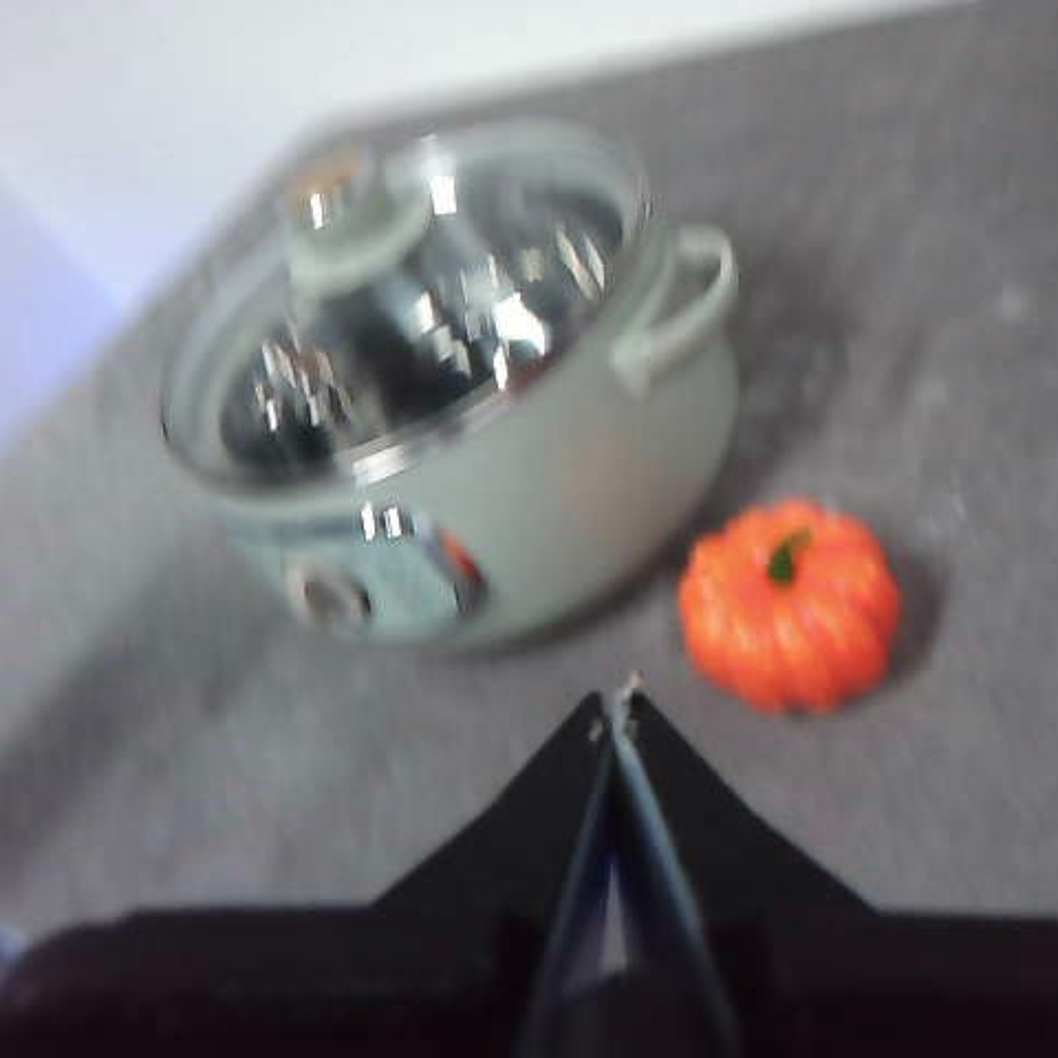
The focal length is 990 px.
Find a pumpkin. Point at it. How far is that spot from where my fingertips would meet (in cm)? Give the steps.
Where the fingertips would meet: at (613, 717), depth ~ 13.4 cm
Pumpkin: at (790, 607), depth ~ 35.4 cm
Ahead = object depth - fingertip depth = 35.4 - 13.4 = 22.0 cm
Right of the fingertips ~ 6.3 cm
Down from the fingertips ~ 0.3 cm
Straight-line distance = sqrt(ahead**2 + right**2 + down**2) = sqrt(22.0**2 + 6.3**2 + 0.3**2) = 22.9 cm
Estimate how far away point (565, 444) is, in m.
0.38
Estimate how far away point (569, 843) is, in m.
0.09
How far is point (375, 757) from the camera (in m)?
0.45
